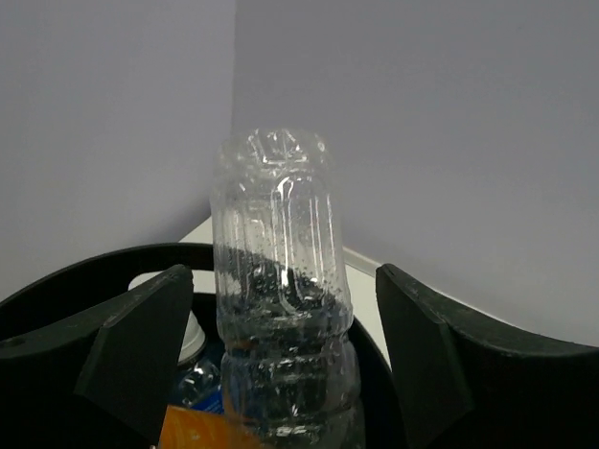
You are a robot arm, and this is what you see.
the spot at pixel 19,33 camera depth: 29cm.
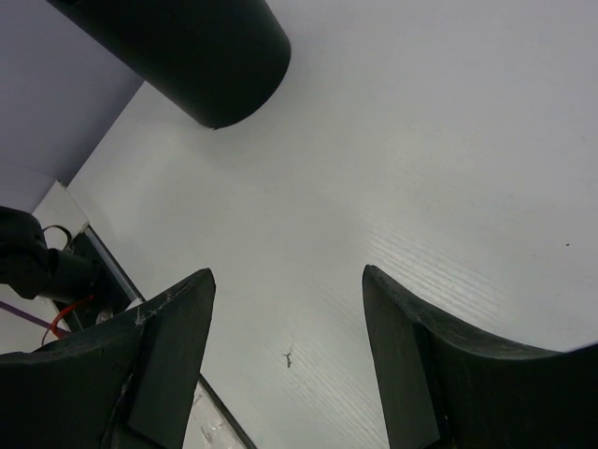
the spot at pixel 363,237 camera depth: 33cm.
